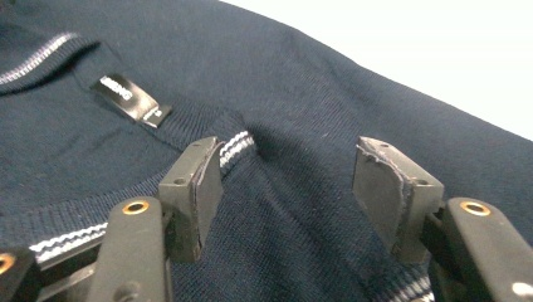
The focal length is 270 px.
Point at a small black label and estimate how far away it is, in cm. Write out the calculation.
Pixel: (132, 100)
Edge pixels: (123, 111), (138, 87)
Size in the image = sqrt((138 - 123)^2 + (111 - 87)^2) = 28 px
Physical size ≈ 1.8 cm
Depth = focal length * physical size / size in the image = 270 * 1.8 / 28 = 17.4 cm
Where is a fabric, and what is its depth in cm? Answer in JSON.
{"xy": [258, 87], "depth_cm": 17.7}
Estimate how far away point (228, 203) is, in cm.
11.3
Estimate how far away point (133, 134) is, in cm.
15.8
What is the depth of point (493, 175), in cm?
13.0
